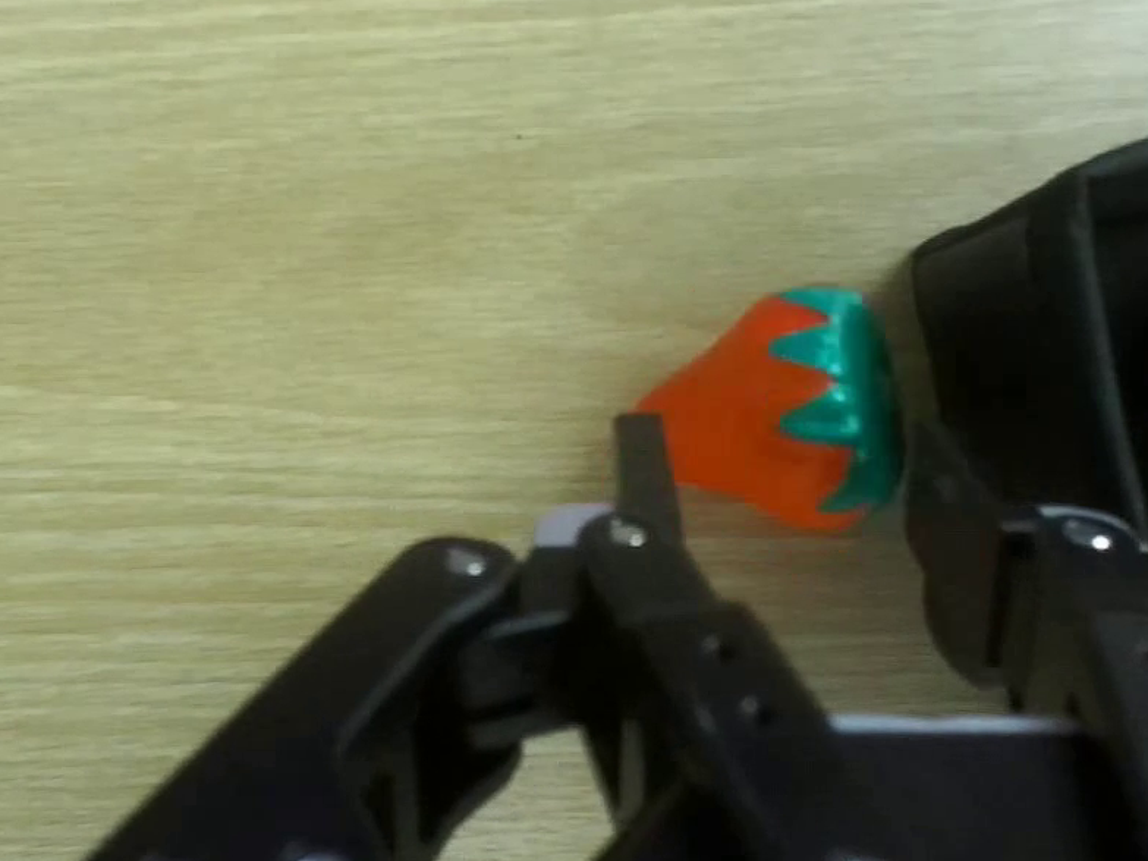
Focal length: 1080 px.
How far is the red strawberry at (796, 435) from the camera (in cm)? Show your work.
Real size ~ 4.2 cm
Endpoints: (734, 324), (848, 529)
Apparent size = sqrt((848 - 734)**2 + (529 - 324)**2) = 235 px
Distance from the camera = focal length * real size / apparent size = 1080 * 4.2 / 235 = 19.3 cm
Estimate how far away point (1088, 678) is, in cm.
9.7
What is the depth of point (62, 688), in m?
0.212
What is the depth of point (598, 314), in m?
0.221
